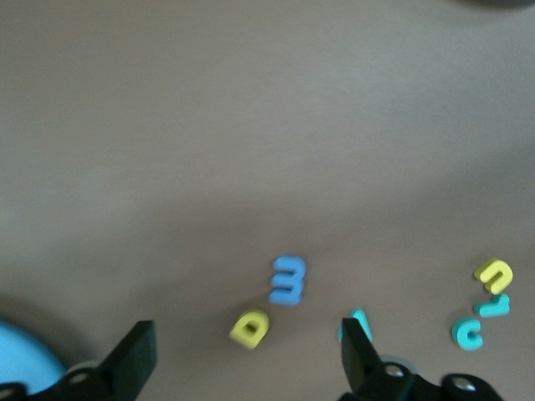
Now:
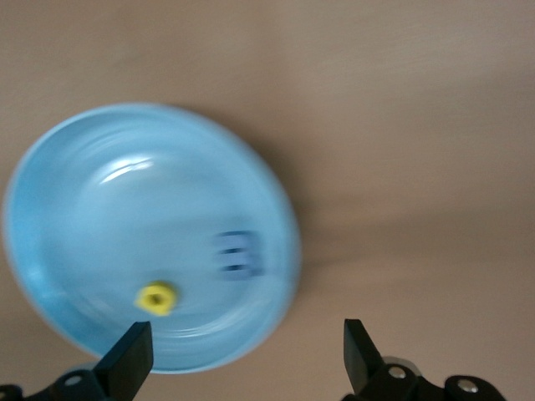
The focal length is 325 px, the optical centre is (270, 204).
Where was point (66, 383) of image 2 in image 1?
on the gripper
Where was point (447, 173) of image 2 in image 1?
[195, 301]
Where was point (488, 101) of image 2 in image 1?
[204, 243]
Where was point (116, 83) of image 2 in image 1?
out of view
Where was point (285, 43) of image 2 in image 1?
[35, 234]
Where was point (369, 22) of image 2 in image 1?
[94, 208]
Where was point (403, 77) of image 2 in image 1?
[133, 239]
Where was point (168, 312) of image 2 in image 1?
out of view
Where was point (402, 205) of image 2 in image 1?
[169, 333]
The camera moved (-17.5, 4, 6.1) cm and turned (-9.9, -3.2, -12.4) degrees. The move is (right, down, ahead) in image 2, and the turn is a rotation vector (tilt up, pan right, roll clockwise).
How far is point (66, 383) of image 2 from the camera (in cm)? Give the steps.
Same point in image 1: it moves with the camera, so can't triangulate
Depth by eye ~ 10.1 cm
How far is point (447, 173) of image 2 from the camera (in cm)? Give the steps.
Same point in image 1: (195, 301)
Lens distortion: small
Corrected for the turn = (195, 301) rotated by (9.9, 3.2, 12.4) degrees = (204, 226)
Disparity in x = 204 - 447 = -243 px
Pixels from centre = 204 - 270 = -66 px
Depth = (focal length * move right - pixels from centre * move ahead) / disparity = (325 * (-17.5) - (-66) * 6.1) / (-243) = (-5687.5 - (-402.6)) / (-243) = -5284.9 / (-243) = 21.7 cm
